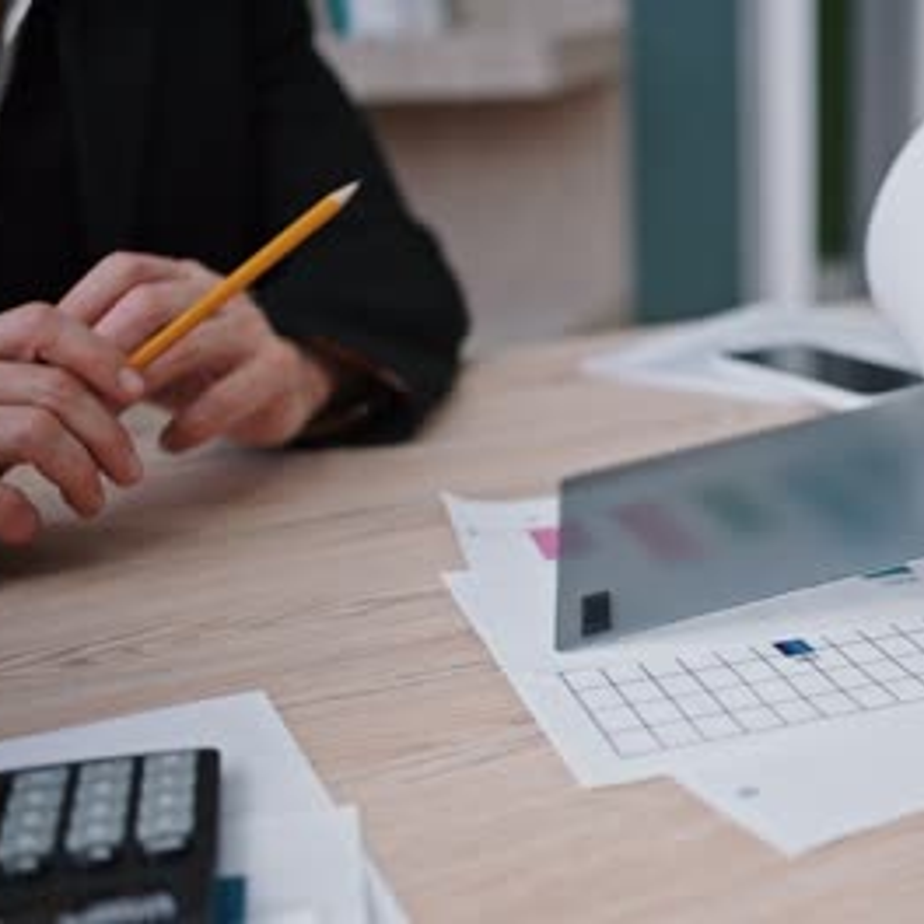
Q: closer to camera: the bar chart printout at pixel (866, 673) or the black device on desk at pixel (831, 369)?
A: The bar chart printout sits closer.
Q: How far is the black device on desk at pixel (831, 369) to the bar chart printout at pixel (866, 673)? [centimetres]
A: ~39.9 cm
